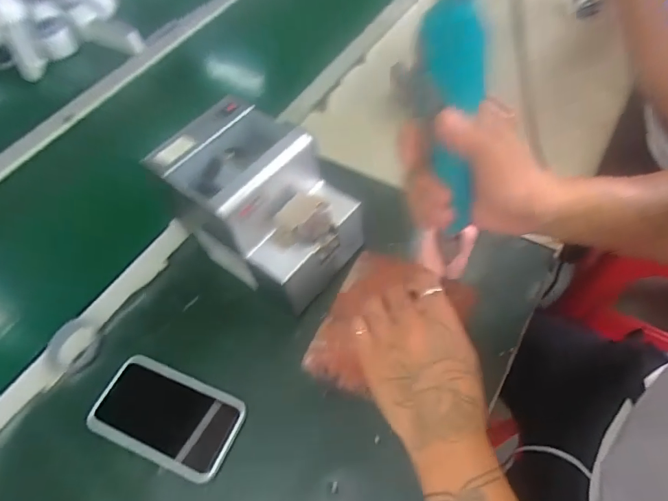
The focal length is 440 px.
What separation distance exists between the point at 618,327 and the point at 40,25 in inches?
52.99

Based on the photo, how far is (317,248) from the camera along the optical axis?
1.462ft

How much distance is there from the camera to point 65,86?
0.939 metres

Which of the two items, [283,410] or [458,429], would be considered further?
[283,410]

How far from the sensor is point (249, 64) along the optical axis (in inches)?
64.40

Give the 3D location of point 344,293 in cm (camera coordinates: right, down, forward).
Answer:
(1.3, 4.4, 44.5)

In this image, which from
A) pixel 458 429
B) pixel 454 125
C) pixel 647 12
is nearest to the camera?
pixel 454 125

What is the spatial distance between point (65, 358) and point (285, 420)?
25.9 centimetres

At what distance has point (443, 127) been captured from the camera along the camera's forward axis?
0.908ft

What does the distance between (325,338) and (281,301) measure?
0.328ft

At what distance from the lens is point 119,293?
0.527 metres

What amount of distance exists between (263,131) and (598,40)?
23.09 inches

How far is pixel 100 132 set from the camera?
0.914 meters

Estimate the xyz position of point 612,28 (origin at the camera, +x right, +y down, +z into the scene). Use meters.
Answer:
(0.445, -0.354, 0.675)

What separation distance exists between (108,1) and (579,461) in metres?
1.086

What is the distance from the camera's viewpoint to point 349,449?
405 mm

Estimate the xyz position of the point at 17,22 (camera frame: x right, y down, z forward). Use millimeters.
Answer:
(-551, -398, 813)

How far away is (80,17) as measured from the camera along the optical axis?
84.0 centimetres

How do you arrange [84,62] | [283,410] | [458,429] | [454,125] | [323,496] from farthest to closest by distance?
[84,62], [283,410], [323,496], [458,429], [454,125]

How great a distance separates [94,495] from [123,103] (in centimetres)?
71.6

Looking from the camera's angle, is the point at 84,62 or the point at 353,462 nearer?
the point at 353,462

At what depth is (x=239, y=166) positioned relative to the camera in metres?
0.476

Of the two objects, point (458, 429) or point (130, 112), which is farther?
point (130, 112)
